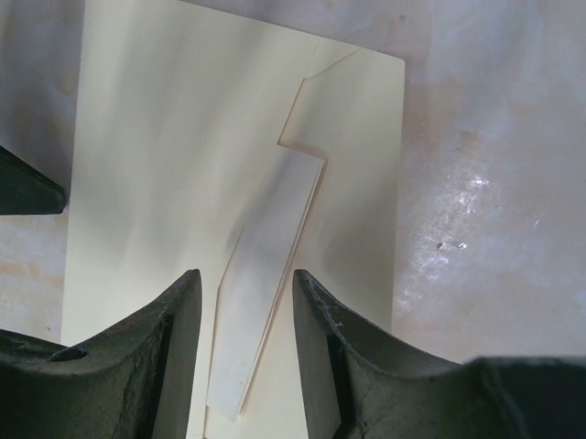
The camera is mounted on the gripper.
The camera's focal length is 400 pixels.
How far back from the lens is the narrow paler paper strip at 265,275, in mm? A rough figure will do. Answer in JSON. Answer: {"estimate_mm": 173}
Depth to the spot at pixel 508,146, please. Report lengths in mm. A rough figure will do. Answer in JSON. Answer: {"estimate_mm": 140}
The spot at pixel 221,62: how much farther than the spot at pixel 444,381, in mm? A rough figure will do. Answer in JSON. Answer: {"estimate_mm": 108}
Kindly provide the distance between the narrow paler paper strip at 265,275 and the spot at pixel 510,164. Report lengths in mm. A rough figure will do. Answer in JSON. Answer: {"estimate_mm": 102}
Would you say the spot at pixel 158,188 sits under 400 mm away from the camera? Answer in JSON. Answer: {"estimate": true}
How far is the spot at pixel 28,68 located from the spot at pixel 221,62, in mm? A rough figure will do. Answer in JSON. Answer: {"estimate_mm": 92}
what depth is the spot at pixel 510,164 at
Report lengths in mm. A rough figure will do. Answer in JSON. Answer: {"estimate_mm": 142}
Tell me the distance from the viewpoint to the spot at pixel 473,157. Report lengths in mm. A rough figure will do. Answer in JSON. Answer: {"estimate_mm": 143}
